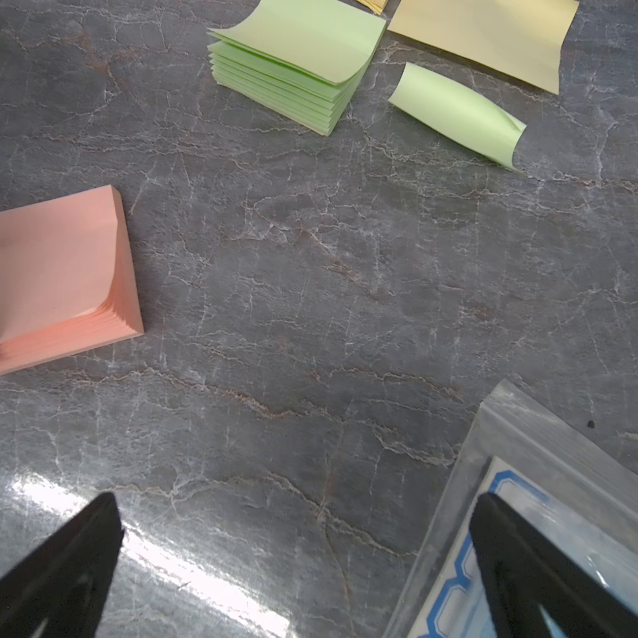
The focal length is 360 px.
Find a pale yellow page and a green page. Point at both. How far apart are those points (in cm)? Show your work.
Pale yellow page: pixel (510, 34), depth ≈ 22.7 cm
Green page: pixel (450, 107), depth ≈ 21.2 cm
Offset in the image plane ≈ 6.9 cm
Depth offset = 22.7 - 21.2 = 1.5 cm
Straight-line distance = √(offset in the image plane² + depth offset²) = √(6.9² + 1.5²) = 7.1 cm
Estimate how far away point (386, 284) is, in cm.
19.2
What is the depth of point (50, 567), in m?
0.071
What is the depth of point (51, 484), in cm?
17.0
